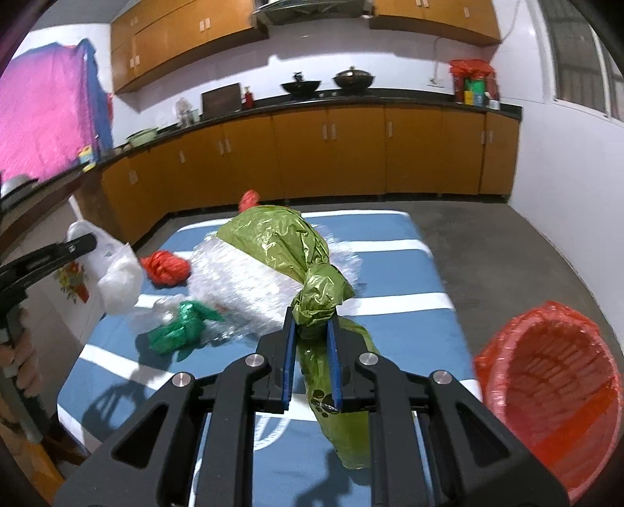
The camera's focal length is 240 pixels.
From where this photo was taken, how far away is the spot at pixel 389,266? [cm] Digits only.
34.0

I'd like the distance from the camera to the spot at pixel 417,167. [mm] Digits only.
1494

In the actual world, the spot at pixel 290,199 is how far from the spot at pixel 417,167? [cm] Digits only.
95.7

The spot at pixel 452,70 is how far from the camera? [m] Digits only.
1.333

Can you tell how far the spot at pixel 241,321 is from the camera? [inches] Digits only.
10.0

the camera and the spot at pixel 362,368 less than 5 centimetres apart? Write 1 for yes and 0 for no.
0

